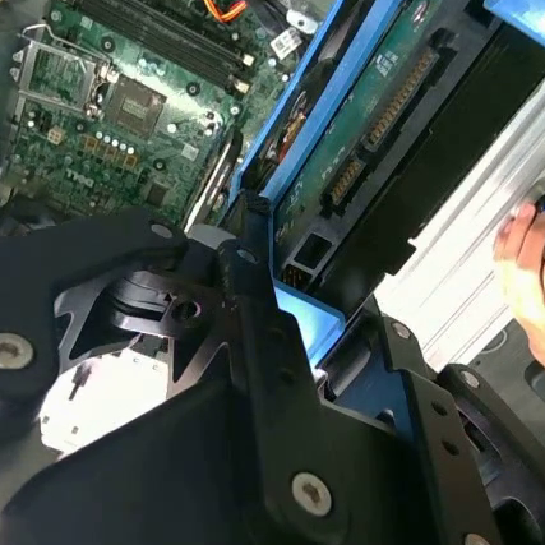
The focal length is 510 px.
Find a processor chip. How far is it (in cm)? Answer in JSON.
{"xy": [135, 105], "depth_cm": 42.7}
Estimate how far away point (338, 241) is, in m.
0.13
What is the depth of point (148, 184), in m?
0.47
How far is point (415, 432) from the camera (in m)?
0.09
